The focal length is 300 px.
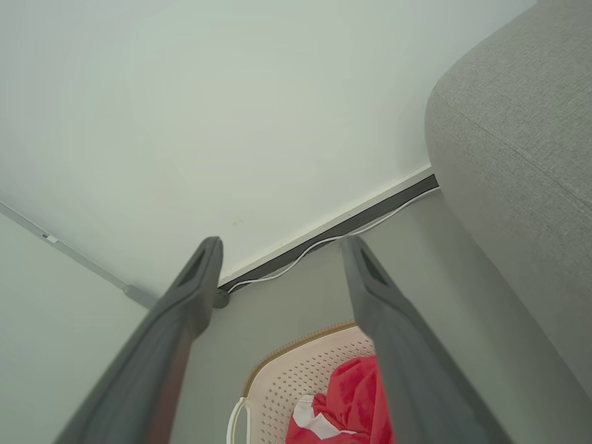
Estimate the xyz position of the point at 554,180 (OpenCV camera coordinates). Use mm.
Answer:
(192, -31, 235)

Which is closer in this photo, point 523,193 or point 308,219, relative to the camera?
point 523,193

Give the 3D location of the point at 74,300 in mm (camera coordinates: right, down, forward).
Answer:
(-523, 187, 678)

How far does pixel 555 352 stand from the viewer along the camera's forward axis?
15.49 inches

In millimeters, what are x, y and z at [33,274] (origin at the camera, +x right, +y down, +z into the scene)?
(-583, 117, 625)

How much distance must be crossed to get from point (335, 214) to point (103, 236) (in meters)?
0.578

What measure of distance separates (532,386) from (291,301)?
45.6 centimetres

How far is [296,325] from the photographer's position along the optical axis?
67.0 cm

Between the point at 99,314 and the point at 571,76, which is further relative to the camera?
the point at 99,314

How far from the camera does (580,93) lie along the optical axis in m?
0.242

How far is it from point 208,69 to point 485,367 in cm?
62.9

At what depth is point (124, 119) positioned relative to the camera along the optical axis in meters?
0.560

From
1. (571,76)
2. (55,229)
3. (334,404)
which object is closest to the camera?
(571,76)

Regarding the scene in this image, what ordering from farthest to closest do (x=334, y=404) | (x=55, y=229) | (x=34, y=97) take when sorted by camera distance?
(x=55, y=229)
(x=34, y=97)
(x=334, y=404)

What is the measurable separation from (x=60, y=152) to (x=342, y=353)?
0.665 meters

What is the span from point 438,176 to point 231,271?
0.570 metres

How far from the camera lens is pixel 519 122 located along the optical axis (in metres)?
0.277

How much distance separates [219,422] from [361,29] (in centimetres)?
78.9

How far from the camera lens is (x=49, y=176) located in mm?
612

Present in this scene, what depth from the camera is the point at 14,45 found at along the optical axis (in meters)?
0.453

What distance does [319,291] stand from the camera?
0.696 metres

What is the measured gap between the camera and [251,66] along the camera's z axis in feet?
1.724

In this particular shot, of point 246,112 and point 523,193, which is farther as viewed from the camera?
point 246,112
